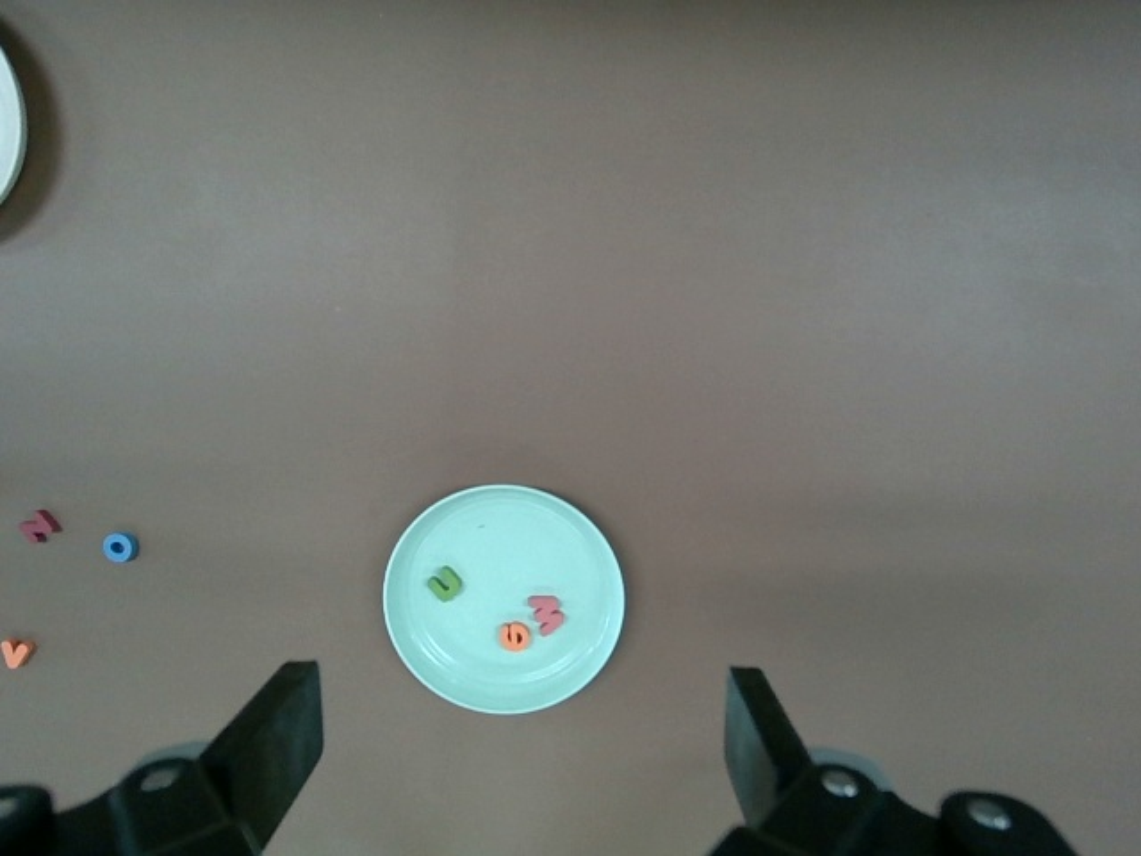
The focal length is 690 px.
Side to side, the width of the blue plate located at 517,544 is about twenty centimetres.
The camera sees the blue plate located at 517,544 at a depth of fifty-eight centimetres.
